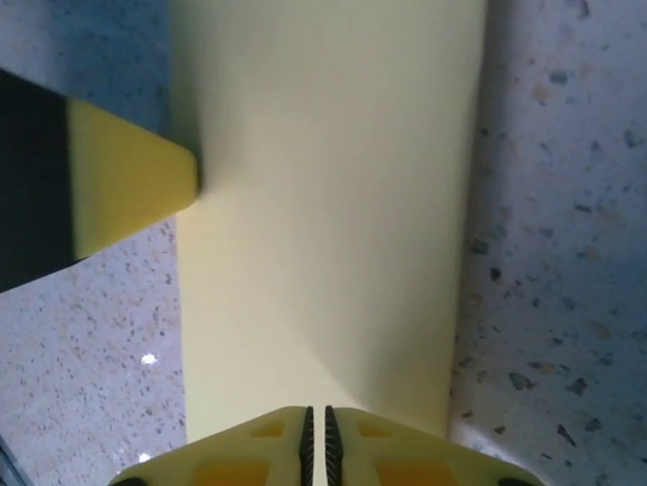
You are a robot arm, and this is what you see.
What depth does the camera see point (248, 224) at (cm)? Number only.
12.7
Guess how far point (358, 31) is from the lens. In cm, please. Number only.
9.8
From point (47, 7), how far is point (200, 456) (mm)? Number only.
178
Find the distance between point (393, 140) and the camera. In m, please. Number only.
0.098
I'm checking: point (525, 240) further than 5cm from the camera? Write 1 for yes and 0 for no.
1
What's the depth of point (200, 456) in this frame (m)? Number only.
0.068
